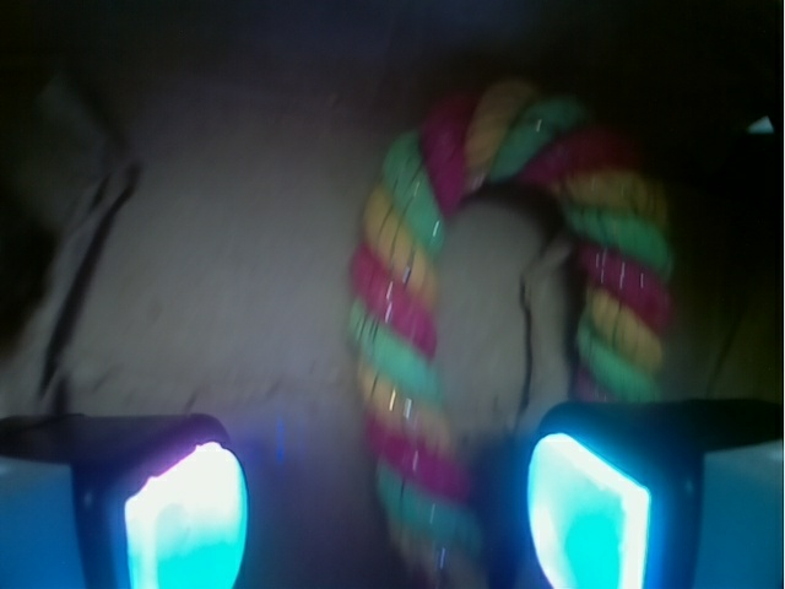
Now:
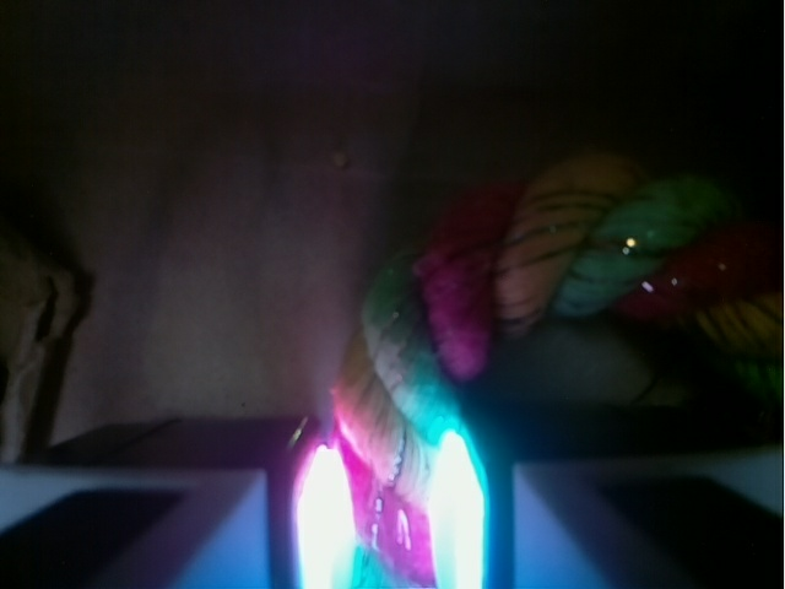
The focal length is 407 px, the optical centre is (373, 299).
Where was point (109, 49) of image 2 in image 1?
[156, 33]
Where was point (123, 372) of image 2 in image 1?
[152, 236]
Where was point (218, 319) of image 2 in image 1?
[218, 204]
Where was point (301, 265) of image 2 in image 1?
[272, 173]
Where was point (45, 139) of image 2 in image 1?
[107, 84]
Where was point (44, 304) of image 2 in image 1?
[101, 188]
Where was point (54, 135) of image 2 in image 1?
[114, 82]
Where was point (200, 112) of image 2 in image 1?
[212, 76]
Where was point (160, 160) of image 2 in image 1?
[184, 103]
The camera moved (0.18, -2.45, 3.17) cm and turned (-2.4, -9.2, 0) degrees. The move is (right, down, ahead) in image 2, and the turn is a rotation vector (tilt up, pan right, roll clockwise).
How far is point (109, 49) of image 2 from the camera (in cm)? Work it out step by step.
Same point in image 1: (156, 33)
Lens distortion: too large to triangulate
Depth ≈ 4.5 cm
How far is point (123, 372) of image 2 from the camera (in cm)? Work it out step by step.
Same point in image 1: (152, 236)
Lens distortion: too large to triangulate
Depth ≈ 4.9 cm
